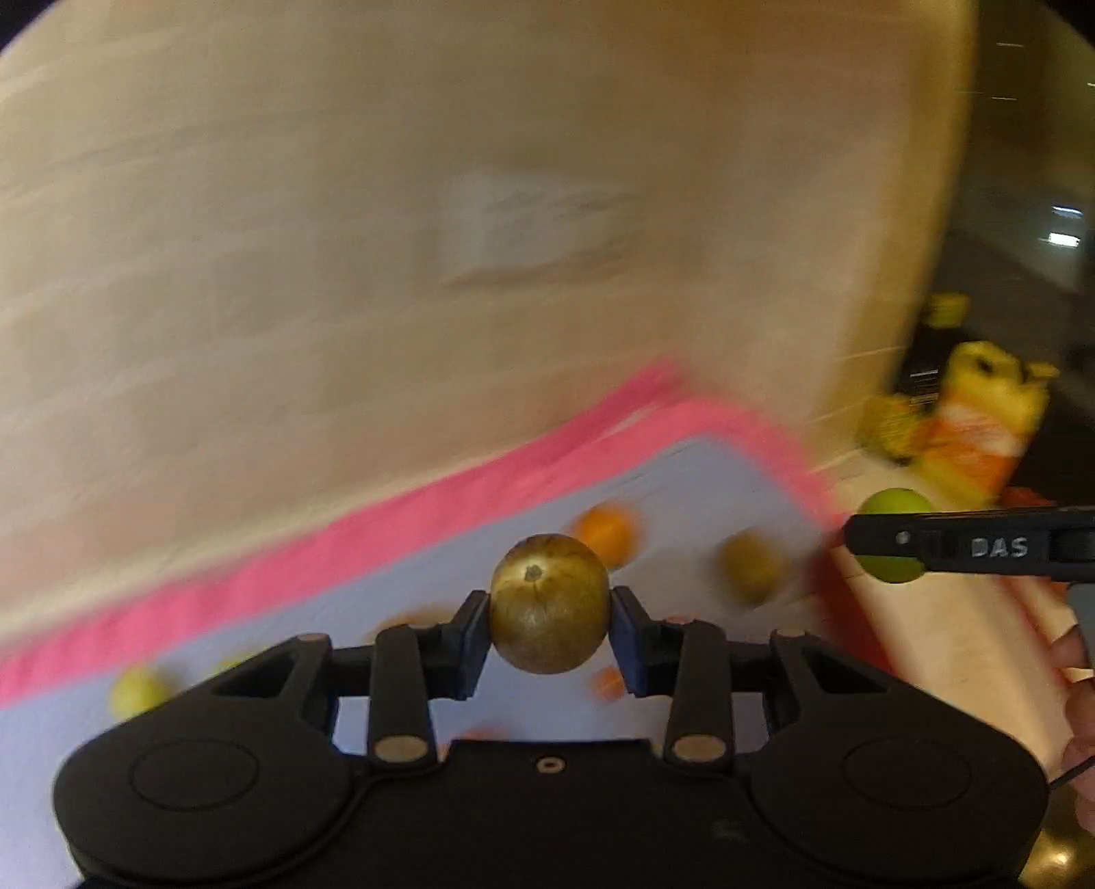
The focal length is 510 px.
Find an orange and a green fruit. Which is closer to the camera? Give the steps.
Orange: pixel (606, 529), depth ≈ 39.7 cm
Green fruit: pixel (891, 569), depth ≈ 17.4 cm
Compare the depths: 17.4 < 39.7
Answer: green fruit
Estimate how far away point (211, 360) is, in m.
0.273
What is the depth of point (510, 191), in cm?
33.8
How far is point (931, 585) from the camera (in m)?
0.415
